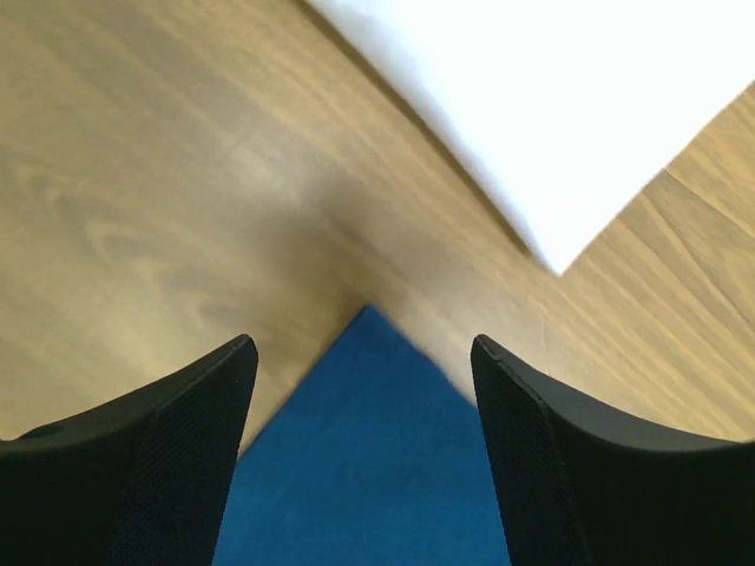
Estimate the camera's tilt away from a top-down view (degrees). 10
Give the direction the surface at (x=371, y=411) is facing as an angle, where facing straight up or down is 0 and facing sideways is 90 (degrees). 1
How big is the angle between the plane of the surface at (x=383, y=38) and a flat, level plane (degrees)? 40
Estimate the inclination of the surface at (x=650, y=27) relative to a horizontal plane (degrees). 1
